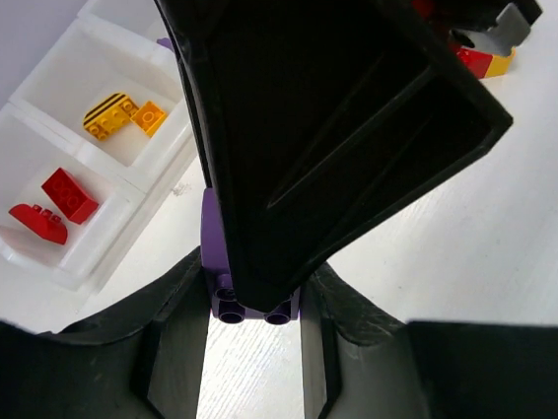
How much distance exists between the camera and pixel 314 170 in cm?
8.7

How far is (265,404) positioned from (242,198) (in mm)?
298

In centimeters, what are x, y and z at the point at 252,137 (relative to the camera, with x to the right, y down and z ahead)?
(-0.5, -1.5, 7.9)

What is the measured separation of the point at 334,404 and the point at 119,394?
34mm

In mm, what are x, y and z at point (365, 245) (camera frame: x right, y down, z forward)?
(79, 34, 357)

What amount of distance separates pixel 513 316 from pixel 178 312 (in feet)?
1.041

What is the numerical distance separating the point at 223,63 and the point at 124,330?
52mm

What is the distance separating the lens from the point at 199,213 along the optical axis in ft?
1.318

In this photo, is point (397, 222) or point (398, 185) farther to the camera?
point (397, 222)

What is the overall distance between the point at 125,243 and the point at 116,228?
0.093 feet

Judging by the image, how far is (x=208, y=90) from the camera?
0.067 metres

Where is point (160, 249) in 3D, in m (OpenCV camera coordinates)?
(-0.124, 0.042, 0.398)

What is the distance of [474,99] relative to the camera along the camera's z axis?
75mm

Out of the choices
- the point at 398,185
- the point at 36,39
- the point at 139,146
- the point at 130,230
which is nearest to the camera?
the point at 398,185

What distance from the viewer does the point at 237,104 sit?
0.243 ft

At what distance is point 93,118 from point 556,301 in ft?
1.580

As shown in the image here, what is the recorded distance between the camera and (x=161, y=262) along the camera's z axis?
39.3 centimetres

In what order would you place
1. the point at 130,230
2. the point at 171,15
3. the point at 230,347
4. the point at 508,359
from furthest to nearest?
the point at 130,230 > the point at 230,347 > the point at 171,15 > the point at 508,359

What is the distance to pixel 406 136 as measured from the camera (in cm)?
9.0

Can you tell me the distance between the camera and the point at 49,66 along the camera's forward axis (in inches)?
16.23

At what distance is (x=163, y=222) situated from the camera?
408 mm

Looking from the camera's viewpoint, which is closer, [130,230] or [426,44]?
[426,44]

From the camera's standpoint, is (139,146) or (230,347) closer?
(230,347)
